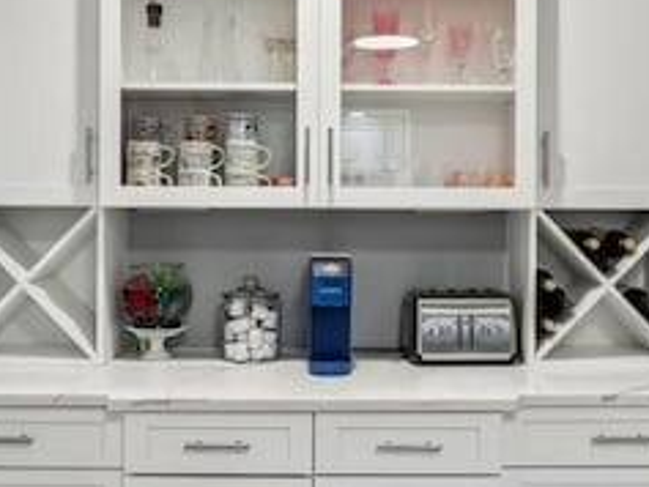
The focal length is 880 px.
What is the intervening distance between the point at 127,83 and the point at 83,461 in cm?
107

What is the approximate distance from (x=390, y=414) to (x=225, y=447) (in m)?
0.42

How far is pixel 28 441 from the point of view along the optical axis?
7.31 feet

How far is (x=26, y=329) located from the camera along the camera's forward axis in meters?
2.77

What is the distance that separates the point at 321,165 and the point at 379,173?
0.68ft

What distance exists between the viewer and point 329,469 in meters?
2.19

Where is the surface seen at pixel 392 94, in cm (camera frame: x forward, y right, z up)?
(265, 21, 45)

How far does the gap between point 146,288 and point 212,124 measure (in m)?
0.53

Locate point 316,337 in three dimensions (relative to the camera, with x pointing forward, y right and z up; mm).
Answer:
(2473, -23, -265)

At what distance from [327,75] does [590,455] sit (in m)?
1.25

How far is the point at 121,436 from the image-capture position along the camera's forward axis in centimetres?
222

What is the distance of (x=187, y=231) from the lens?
2.84 meters

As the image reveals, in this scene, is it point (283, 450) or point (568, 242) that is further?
point (568, 242)

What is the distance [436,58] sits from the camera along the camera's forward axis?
2.64 metres

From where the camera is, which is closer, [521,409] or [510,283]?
[521,409]

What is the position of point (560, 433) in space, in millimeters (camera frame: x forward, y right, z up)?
(2242, 601, -485)

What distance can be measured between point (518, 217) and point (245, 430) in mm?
1070

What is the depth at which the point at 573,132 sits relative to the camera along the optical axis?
2.56 metres

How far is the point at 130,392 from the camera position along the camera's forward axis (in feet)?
7.31

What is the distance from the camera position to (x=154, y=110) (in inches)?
109

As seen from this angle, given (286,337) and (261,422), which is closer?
(261,422)
